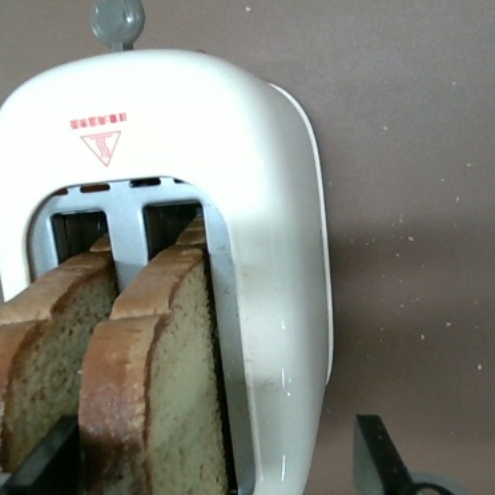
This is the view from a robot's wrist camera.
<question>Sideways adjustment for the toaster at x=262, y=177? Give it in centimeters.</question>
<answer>Right: 1.4 cm.</answer>
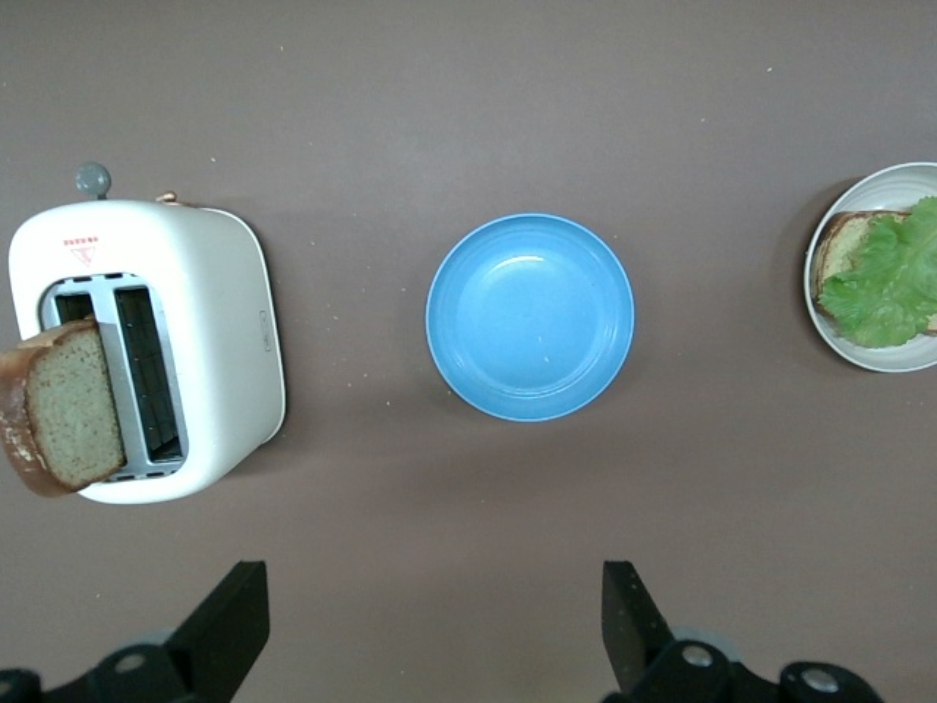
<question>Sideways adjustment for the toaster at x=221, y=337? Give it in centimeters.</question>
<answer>Left: 18.0 cm.</answer>
